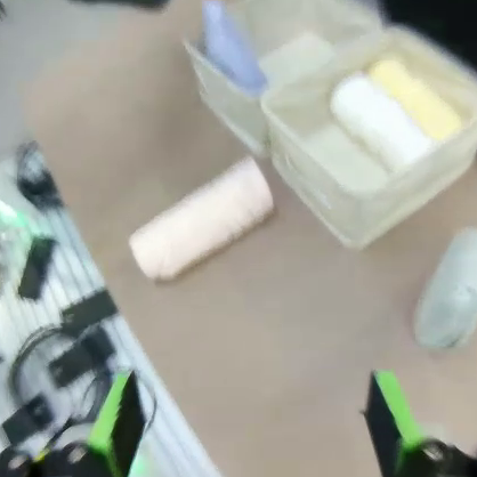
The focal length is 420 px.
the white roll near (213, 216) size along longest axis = 21 centimeters
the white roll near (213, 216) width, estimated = 9 centimeters
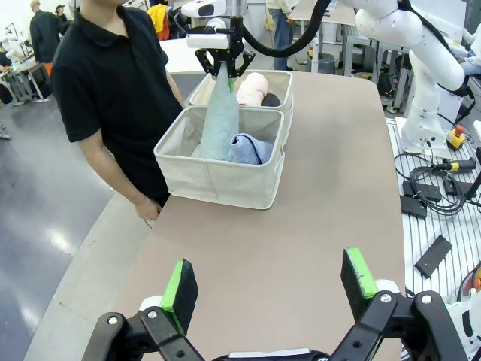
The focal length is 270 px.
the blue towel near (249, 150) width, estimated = 6 centimeters
